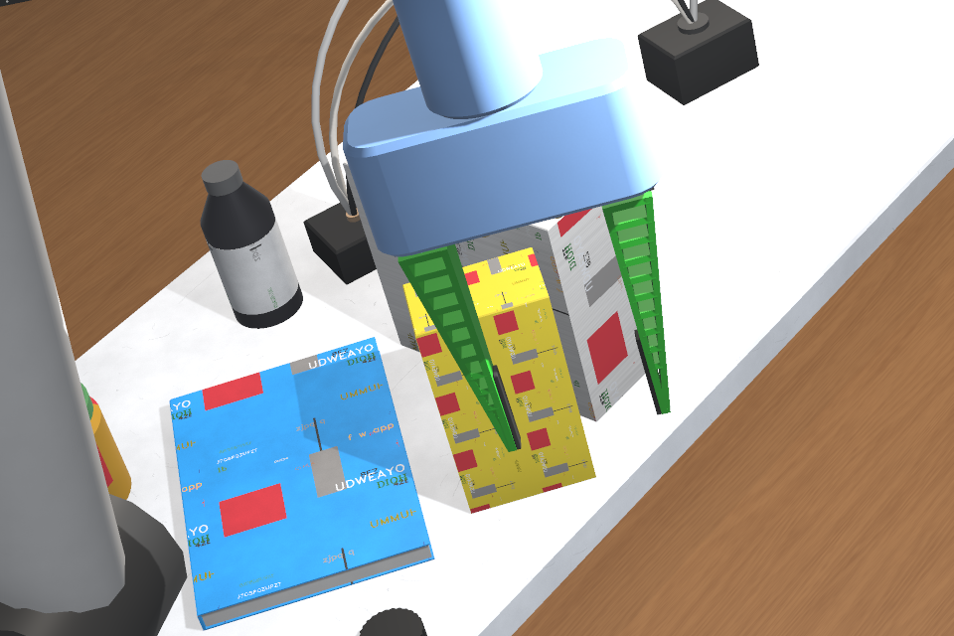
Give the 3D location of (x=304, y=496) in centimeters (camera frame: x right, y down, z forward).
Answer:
(-12.4, 12.9, 154.0)

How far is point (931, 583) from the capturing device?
2.579 metres

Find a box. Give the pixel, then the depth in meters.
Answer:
[526,382], 1.447 meters

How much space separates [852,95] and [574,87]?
3.018 ft

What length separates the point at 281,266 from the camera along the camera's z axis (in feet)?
5.624

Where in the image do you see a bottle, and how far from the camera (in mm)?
(247, 248), 1686 mm

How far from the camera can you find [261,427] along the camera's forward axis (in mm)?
1611

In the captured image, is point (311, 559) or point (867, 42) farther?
point (867, 42)

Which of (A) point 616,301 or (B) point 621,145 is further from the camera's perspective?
(A) point 616,301

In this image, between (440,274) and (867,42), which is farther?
(867,42)

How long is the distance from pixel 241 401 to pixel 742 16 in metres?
0.560

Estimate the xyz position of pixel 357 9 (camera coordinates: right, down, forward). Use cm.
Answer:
(-22.4, -57.6, 399.1)

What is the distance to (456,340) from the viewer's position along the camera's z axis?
1.003 m

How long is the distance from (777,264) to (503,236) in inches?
10.59

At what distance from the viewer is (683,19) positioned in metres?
1.850

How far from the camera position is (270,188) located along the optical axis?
3.584 metres

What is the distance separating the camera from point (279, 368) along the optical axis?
1663 mm

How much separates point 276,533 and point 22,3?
3.015 meters

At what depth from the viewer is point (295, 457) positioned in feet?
5.169
